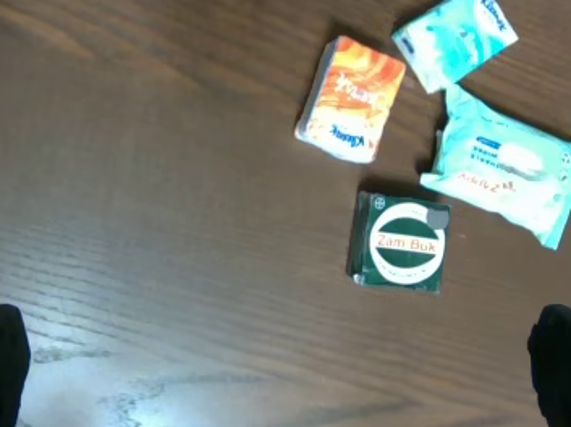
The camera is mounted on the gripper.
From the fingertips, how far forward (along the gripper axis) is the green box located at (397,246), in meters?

0.223 meters ahead.

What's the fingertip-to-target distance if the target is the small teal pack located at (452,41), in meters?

About 0.319 meters from the small teal pack located at (452,41).

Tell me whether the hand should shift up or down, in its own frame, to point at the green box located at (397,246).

For pointing at the green box located at (397,246), the required vertical shift in the gripper's frame is down.

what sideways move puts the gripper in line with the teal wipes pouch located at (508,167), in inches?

6.5 inches right, more or less.

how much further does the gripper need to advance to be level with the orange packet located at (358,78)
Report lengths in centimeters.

26.6 centimeters ahead.

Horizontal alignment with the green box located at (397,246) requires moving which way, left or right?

Right, no doubt.

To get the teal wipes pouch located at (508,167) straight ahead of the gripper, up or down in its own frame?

To aim directly at the teal wipes pouch located at (508,167), the end effector must shift, in its own frame, down.

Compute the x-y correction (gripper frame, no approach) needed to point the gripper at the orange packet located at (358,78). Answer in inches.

In gripper coordinates, pointing the fingers straight at the orange packet located at (358,78) calls for a shift of 2.2 inches right and 1.6 inches down.

